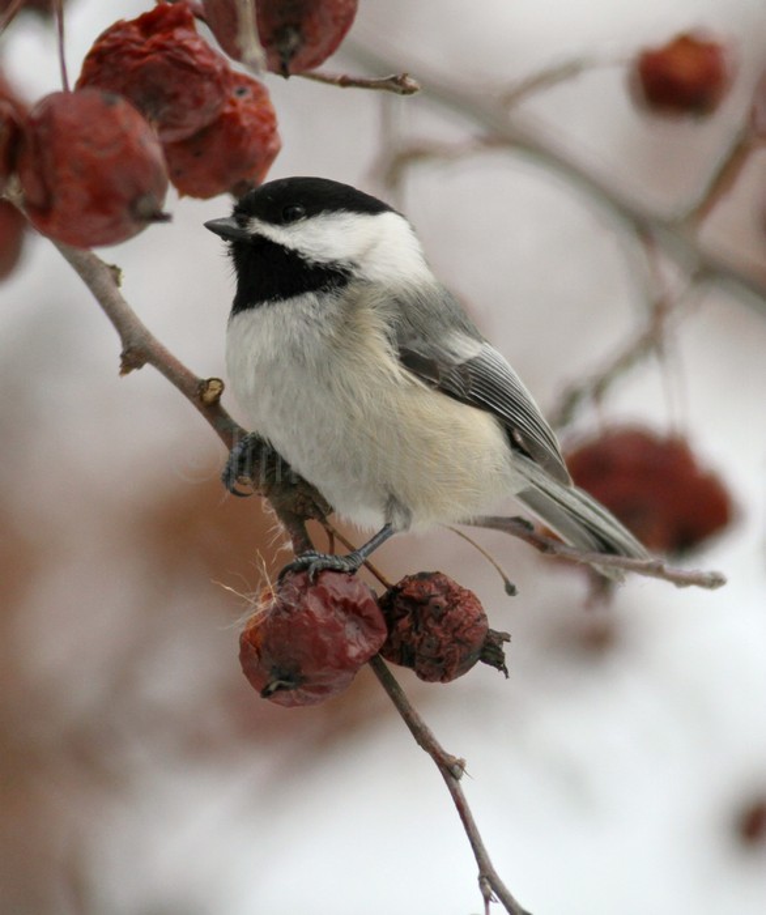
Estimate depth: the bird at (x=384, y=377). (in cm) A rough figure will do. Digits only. 35
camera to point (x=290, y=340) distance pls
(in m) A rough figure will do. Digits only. 0.34
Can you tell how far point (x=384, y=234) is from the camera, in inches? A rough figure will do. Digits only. 14
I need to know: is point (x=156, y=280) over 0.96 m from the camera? no
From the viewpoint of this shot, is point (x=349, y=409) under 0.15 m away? no
